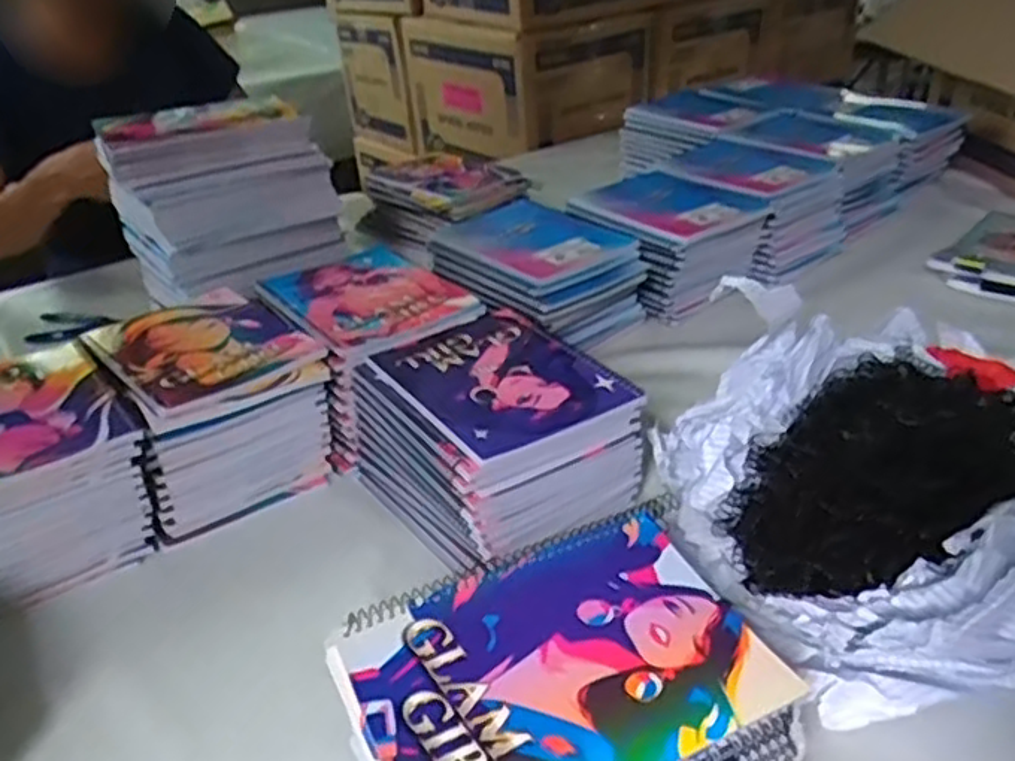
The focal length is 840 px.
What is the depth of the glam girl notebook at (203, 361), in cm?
75.1
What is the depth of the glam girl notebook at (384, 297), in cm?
82.4
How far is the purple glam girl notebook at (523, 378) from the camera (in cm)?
68.4
